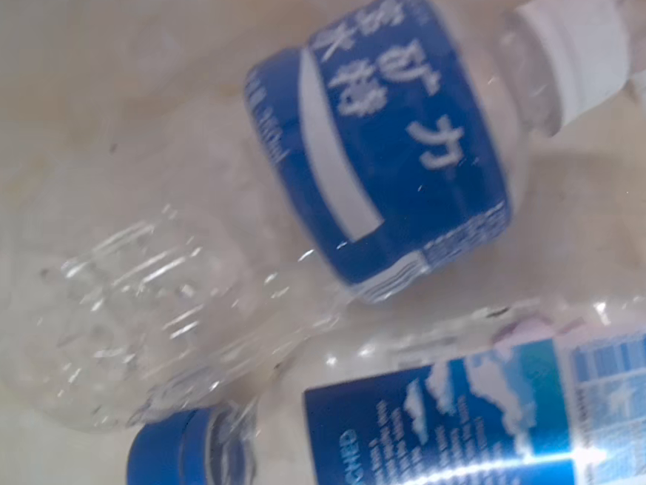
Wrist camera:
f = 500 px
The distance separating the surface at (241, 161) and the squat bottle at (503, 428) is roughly 8.6 centimeters.
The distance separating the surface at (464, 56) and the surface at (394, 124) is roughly 2.1 centimeters.
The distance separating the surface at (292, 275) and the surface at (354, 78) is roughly 4.6 centimeters.
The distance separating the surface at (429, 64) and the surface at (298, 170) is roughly 3.6 centimeters.
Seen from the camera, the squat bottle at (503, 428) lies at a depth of 11.1 centimeters.
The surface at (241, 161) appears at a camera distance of 12.5 centimeters.
